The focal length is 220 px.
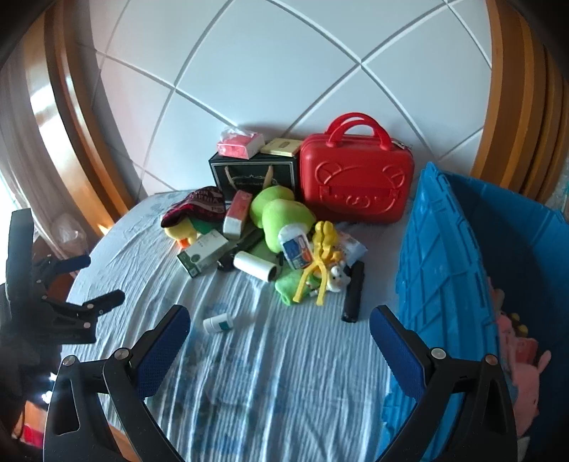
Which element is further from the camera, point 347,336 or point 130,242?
point 130,242

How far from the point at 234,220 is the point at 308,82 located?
0.46 metres

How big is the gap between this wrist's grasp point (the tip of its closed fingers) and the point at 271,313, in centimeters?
35.9

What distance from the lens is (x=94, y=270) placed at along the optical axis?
0.62 m

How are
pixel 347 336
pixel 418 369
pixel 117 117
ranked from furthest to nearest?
pixel 117 117
pixel 347 336
pixel 418 369

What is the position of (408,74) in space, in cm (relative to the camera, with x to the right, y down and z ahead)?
(37.8, -49.5, 41.6)

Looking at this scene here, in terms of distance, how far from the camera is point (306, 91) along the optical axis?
537 mm

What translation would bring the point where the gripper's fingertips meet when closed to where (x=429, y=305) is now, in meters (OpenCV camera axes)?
(0.169, 0.035, 0.071)

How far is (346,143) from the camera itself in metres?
0.48

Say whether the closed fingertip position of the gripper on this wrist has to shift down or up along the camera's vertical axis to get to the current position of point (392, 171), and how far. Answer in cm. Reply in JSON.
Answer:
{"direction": "up", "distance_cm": 20.9}

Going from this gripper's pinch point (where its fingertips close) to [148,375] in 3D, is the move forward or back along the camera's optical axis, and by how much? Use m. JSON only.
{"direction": "back", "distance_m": 0.064}

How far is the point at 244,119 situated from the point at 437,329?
2.405 ft

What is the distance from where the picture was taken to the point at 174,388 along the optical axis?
1.161 ft

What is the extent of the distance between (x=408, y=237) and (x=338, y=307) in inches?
8.37

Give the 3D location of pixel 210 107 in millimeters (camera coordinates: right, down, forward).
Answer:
(-233, -454, 609)

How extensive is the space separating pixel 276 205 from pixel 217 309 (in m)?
0.29

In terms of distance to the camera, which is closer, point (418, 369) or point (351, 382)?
point (418, 369)

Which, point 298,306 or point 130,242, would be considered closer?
point 298,306

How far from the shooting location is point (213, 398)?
13.46 inches

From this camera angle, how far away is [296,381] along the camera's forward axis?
35.9cm

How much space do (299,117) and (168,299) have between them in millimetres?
655

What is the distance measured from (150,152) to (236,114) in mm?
434

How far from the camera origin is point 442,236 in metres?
0.20

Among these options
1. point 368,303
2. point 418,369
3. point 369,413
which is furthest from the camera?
point 368,303

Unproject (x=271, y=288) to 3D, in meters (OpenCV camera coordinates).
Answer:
(-0.020, 0.107, 0.511)

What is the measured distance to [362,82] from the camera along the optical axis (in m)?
0.48

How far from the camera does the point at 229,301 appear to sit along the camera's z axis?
1.640ft
